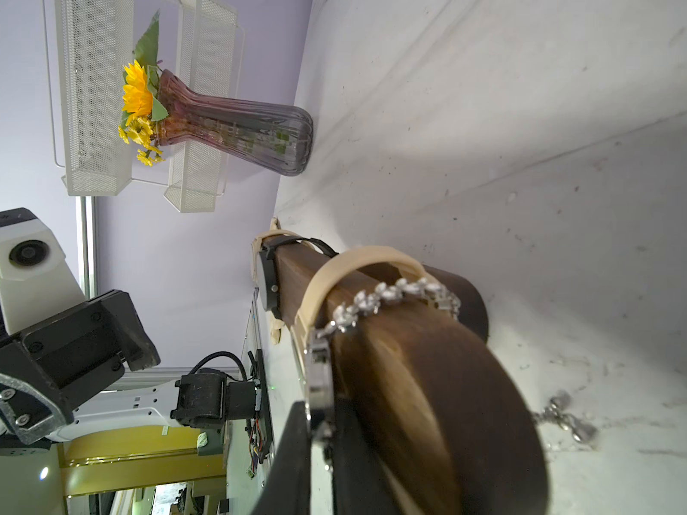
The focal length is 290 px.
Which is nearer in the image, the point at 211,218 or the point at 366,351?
the point at 366,351

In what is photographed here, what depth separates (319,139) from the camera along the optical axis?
1.360 feet

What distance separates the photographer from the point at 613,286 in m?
0.107

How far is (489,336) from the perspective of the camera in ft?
0.477

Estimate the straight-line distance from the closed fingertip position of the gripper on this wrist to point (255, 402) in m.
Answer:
0.518

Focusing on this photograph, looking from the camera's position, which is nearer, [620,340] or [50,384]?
[620,340]

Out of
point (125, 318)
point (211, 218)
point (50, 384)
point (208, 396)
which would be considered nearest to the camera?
point (50, 384)

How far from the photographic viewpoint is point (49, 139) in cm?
49.9

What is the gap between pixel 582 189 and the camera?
4.60 inches

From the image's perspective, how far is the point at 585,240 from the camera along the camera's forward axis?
0.115 metres

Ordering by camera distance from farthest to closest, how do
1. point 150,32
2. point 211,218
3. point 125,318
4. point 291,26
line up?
point 211,218
point 291,26
point 150,32
point 125,318

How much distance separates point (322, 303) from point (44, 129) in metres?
0.717

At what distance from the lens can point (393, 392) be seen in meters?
0.070

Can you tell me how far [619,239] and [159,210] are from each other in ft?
2.461

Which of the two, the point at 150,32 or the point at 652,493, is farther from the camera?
the point at 150,32

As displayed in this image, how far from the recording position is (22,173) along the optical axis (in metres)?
0.507

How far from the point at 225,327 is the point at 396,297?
2.820ft

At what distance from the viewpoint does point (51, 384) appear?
170 mm

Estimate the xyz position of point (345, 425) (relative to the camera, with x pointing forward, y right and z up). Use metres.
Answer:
(0.081, 0.000, -0.043)

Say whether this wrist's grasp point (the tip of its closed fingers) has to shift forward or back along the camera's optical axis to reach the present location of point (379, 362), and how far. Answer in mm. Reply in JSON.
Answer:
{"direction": "back", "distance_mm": 21}

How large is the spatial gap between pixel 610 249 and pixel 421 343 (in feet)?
0.277

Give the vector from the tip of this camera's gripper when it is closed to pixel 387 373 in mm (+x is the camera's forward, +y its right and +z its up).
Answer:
(-24, 18, 23)

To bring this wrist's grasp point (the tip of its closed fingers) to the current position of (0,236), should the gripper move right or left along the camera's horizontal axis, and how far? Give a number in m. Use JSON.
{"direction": "left", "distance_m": 0.220}

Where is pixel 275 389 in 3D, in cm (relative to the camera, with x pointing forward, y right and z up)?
(49.3, -11.9, -21.2)

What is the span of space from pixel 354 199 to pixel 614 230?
0.676 feet

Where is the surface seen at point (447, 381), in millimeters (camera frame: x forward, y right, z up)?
(65, 22, -25)

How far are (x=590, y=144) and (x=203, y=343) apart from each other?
93.4cm
